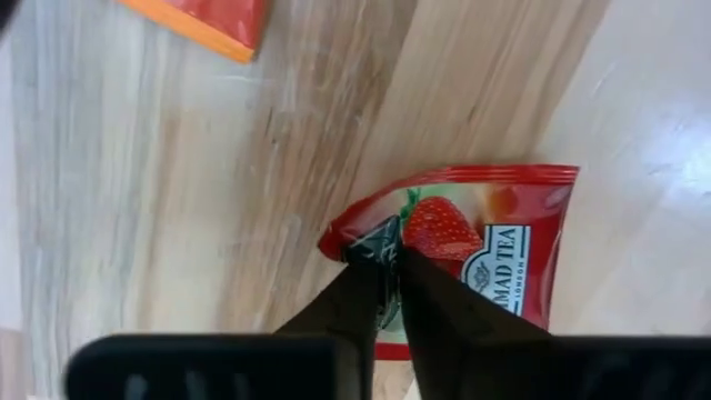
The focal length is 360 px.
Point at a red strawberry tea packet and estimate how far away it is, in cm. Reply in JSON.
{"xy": [478, 215], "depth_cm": 9.4}
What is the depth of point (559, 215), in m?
0.09
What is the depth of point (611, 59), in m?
0.09
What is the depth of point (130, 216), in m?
0.09
